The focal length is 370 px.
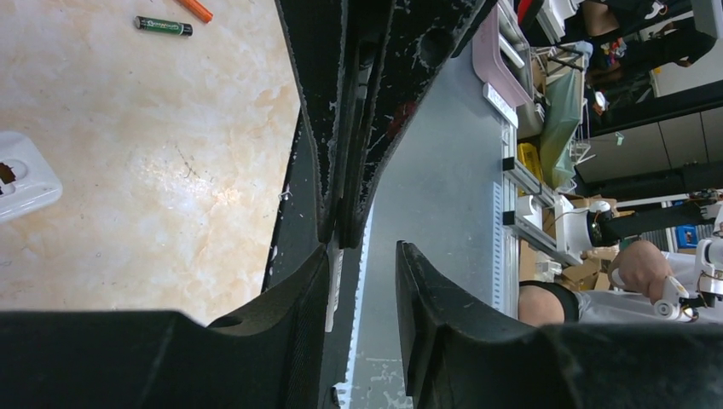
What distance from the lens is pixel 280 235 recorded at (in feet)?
1.207

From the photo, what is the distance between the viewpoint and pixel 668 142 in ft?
13.626

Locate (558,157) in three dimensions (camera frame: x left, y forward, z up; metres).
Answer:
(-1.238, 2.381, 0.308)

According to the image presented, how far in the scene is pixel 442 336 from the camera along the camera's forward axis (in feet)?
0.238

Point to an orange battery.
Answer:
(196, 9)

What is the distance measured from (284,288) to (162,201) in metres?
0.242

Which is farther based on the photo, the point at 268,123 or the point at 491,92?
the point at 491,92

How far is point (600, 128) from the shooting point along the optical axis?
4214mm

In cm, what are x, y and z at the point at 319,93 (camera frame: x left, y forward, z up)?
(1.3, 9.7, 2.9)

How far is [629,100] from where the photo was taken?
4.408 m

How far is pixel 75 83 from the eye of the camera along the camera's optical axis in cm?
26.0

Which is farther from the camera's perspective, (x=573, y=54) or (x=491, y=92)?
(x=573, y=54)

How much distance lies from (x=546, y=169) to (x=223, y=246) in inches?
97.78

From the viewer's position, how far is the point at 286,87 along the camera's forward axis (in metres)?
0.404

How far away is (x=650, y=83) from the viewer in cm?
422.5

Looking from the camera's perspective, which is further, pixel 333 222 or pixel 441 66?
pixel 333 222

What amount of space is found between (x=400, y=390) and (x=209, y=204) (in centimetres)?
32.4

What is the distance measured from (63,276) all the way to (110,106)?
126mm

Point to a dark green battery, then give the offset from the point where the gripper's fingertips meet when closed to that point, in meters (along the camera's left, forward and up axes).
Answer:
(162, 26), offset (0.172, 0.156, 0.168)
